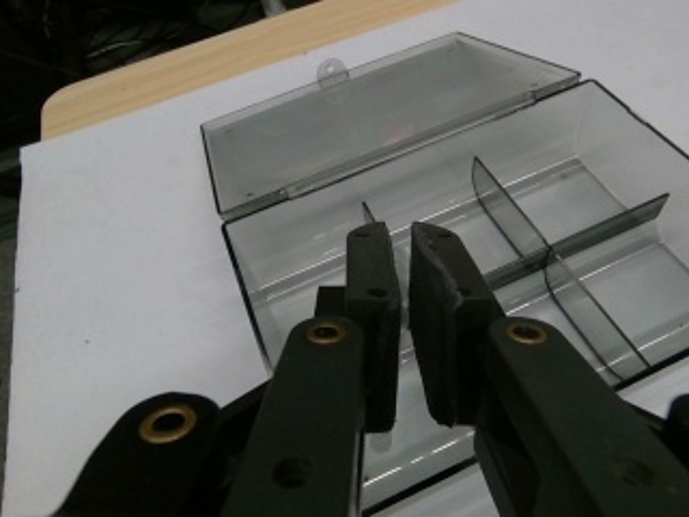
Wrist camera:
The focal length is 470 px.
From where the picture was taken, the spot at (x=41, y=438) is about 203 millimeters away.
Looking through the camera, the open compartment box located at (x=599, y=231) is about 195 millimeters away.
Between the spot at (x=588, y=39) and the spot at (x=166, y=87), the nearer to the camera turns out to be the spot at (x=588, y=39).
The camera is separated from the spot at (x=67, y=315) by 236 millimeters.
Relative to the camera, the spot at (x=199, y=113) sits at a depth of 312 millimeters.
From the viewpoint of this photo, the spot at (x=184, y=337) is 220 millimeters away.
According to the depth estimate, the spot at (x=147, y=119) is 315 millimeters from the camera.
